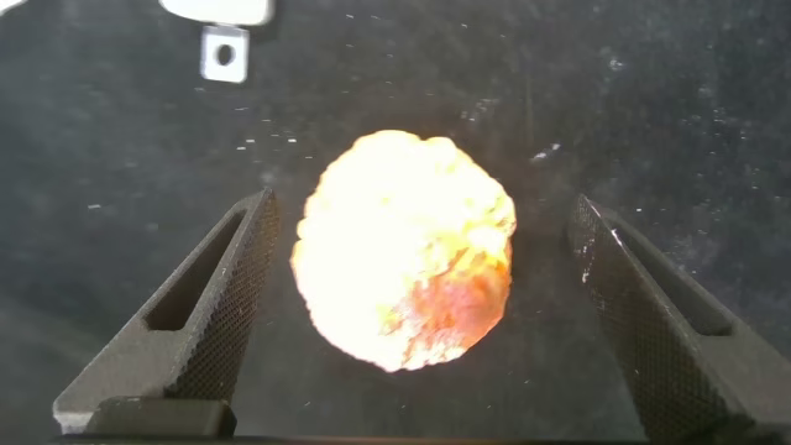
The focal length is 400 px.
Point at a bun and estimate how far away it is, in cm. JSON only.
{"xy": [406, 247], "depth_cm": 11.1}
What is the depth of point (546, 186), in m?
0.146
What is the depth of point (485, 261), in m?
0.117
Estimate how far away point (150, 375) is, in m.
0.068
